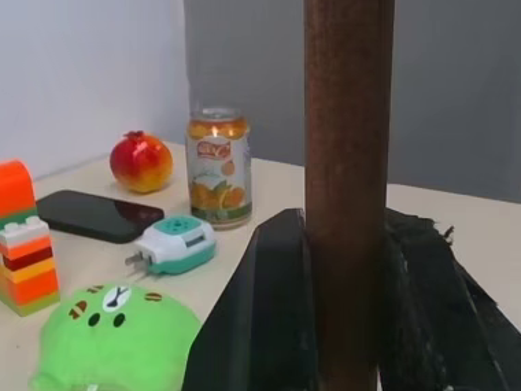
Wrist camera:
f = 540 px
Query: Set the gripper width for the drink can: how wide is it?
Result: Around 6.3 cm
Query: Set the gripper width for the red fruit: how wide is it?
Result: Around 7.6 cm
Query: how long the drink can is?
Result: Around 12.2 cm
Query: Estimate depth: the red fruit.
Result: Around 62.8 cm
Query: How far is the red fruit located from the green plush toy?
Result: Around 34.1 cm
